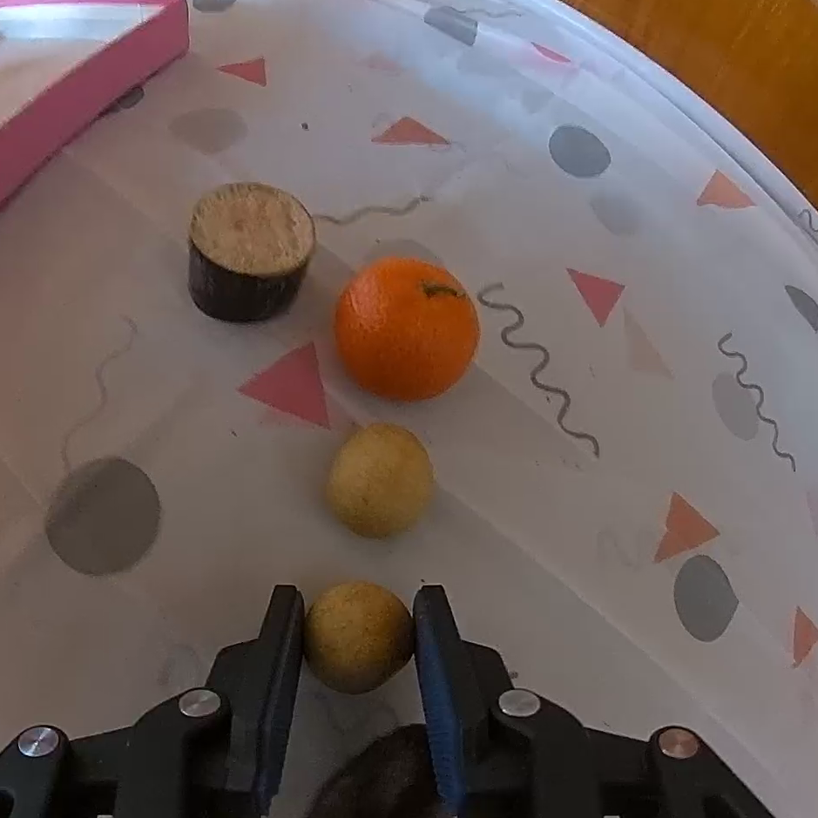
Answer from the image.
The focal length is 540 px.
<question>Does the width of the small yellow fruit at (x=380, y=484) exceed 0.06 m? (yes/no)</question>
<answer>No.</answer>
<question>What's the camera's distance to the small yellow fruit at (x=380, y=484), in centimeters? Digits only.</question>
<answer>12.4</answer>
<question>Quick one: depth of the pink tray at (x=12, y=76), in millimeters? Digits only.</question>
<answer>176</answer>
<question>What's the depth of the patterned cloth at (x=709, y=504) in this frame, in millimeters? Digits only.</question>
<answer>163</answer>
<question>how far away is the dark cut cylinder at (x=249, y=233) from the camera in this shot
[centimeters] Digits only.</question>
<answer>13.5</answer>
